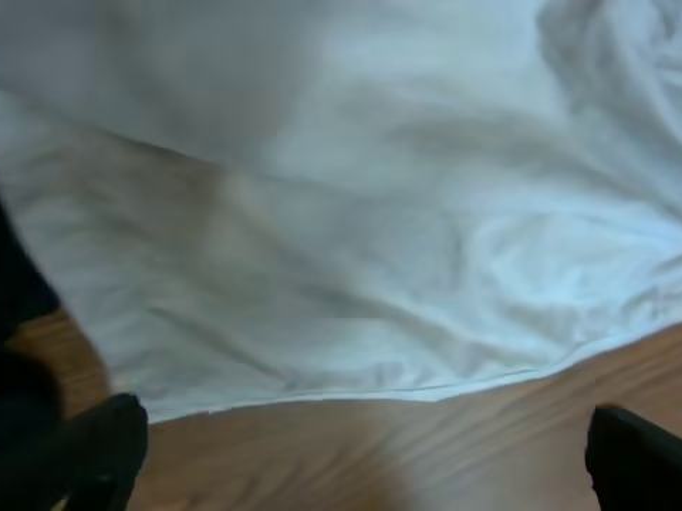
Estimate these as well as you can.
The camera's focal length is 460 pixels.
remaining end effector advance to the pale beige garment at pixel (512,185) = 17cm
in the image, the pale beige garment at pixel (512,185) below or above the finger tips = above
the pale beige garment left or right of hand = right
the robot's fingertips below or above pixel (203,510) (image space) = above
